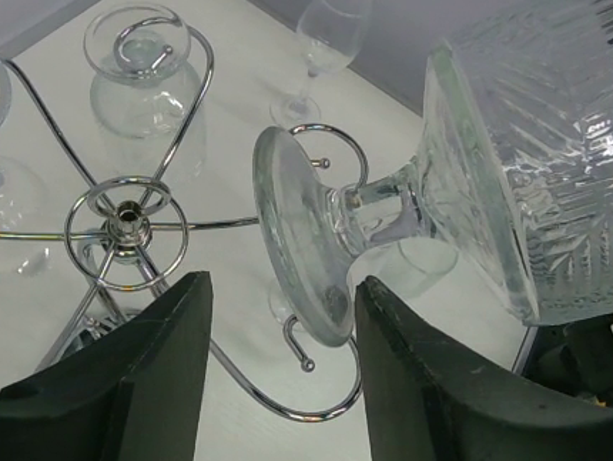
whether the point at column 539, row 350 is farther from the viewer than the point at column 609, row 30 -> Yep.
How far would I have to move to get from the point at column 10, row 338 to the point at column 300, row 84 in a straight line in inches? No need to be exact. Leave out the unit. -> 19
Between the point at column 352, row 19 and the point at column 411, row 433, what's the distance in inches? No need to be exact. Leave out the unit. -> 22
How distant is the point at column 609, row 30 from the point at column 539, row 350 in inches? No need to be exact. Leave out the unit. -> 25
